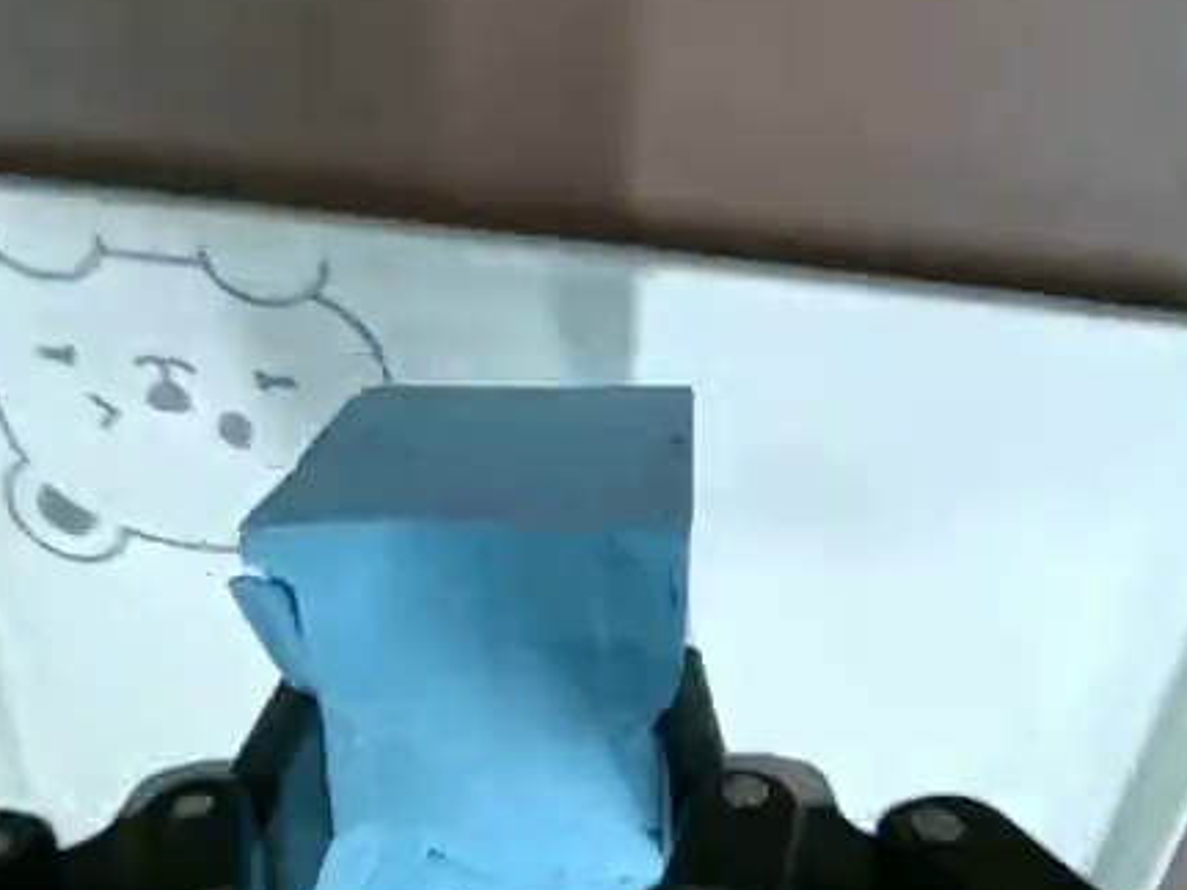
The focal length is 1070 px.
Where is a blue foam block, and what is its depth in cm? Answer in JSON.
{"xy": [469, 557], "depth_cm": 12.3}
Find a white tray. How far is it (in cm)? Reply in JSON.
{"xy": [1009, 533], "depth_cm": 20.8}
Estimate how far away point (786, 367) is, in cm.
20.1
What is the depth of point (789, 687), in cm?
23.5
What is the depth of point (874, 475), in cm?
20.8
